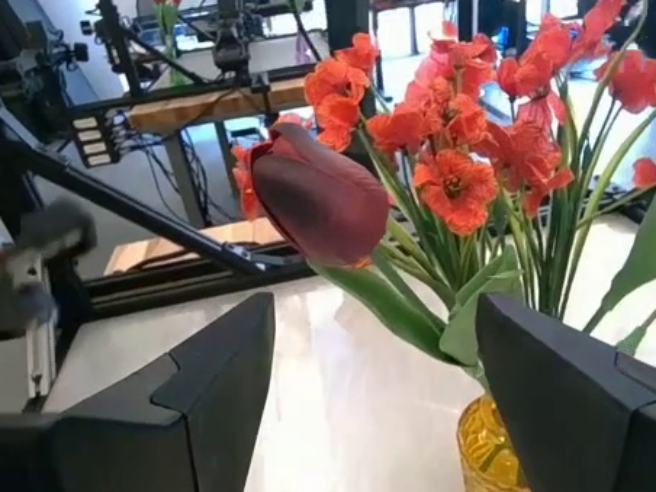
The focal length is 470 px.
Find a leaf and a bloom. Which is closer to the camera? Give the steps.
Leaf: pixel (498, 276), depth ≈ 17.9 cm
Bloom: pixel (321, 196), depth ≈ 12.9 cm
Comparison: 12.9 < 17.9
Closer to the camera: bloom
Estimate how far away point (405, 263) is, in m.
0.20
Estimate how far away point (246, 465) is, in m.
0.08
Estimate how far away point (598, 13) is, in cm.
22.6
